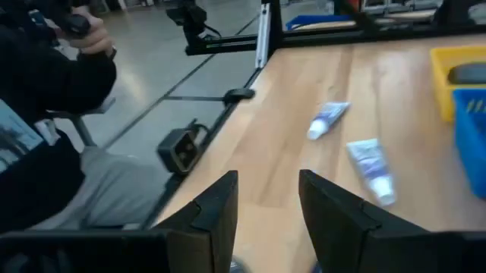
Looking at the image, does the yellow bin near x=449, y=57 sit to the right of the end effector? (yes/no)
Yes.
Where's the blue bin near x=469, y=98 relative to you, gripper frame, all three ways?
Right 227 millimeters, up 5 millimeters and forward 160 millimeters.
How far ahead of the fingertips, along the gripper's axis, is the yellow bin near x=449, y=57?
About 250 millimeters.
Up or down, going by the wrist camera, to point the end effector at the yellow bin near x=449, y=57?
Up.
